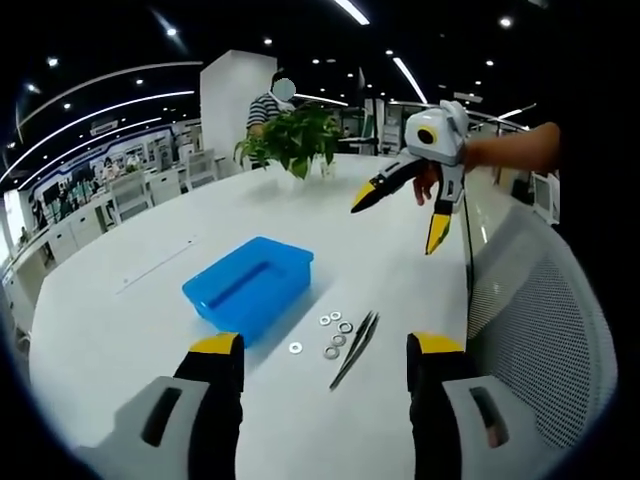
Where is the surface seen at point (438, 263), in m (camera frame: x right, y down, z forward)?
(0.216, 0.042, 0.356)

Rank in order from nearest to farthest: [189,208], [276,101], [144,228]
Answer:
1. [144,228]
2. [189,208]
3. [276,101]

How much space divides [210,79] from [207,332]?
3.97 meters

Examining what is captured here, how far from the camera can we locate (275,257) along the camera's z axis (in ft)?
1.16

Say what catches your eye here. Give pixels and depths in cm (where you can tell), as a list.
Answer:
- washers (336,338): 23.8 cm
- grey mesh chair (541,329)

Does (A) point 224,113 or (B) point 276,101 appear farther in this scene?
(A) point 224,113

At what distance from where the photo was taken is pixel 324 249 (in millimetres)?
416

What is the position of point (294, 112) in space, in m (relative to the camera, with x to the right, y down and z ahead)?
(-0.110, -0.476, 0.674)

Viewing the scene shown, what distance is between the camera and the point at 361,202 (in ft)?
0.88

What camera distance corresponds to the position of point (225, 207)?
661 mm

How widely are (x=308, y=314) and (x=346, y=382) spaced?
110mm

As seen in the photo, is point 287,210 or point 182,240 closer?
point 182,240

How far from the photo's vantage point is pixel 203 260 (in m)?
0.39

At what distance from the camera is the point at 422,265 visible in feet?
1.17

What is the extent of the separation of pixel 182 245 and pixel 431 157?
1.815ft

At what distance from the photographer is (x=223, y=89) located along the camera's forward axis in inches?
94.23

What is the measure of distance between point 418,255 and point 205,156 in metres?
2.91

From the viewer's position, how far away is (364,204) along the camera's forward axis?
0.27m
